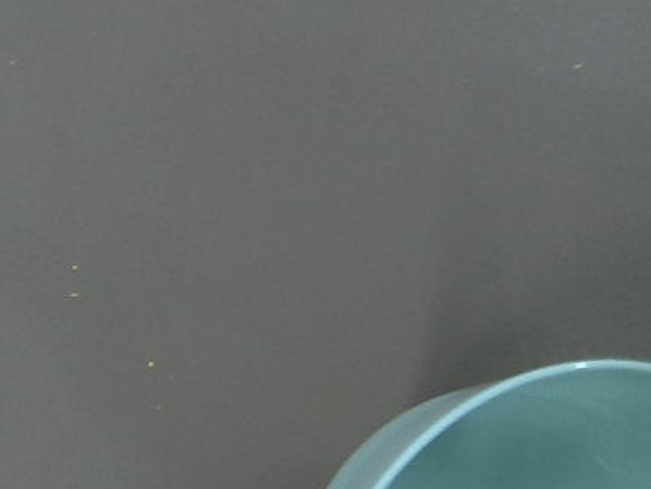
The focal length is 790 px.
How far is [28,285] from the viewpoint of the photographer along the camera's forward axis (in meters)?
0.213

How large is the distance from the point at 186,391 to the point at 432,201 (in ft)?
0.296

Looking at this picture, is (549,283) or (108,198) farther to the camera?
(549,283)

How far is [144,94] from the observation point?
0.732ft

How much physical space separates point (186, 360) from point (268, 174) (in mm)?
58

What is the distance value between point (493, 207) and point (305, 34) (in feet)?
0.248

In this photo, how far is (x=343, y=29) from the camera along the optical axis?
0.237 m

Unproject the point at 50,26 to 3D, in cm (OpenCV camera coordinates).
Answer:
(-7.8, -6.2, 21.9)

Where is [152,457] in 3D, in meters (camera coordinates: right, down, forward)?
(-0.048, 0.059, 0.217)

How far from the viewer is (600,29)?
0.829ft

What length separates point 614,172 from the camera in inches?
9.86

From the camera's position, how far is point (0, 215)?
213mm

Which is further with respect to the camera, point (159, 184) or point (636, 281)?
point (636, 281)

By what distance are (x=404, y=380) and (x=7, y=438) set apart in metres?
0.113

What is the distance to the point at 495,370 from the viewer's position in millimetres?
239

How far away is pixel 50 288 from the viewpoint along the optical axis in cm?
21.4

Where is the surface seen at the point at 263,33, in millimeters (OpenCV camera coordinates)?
(-18, -62, 232)

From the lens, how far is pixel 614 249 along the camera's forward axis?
0.816 ft

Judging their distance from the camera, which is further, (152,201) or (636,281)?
(636,281)

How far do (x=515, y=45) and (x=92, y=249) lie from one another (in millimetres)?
140

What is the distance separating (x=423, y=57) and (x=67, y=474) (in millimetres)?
158
